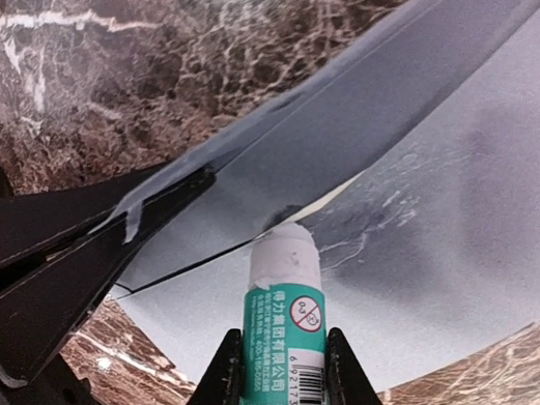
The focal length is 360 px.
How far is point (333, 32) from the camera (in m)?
0.09
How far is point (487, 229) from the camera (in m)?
0.10
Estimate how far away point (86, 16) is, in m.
0.11
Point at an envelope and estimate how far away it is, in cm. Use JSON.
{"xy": [465, 120], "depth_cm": 8.8}
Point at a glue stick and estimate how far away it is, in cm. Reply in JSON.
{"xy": [284, 302], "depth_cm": 8.4}
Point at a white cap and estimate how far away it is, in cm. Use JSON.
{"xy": [284, 256], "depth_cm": 9.6}
